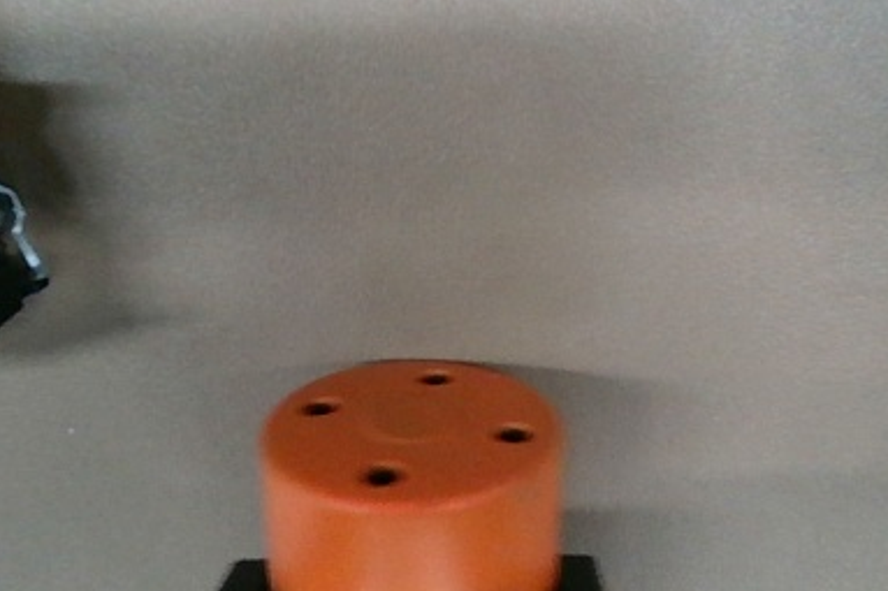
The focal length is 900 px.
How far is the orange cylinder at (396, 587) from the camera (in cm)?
13.1
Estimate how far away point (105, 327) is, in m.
0.156
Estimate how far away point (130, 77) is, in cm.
14.1
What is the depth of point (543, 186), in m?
0.143
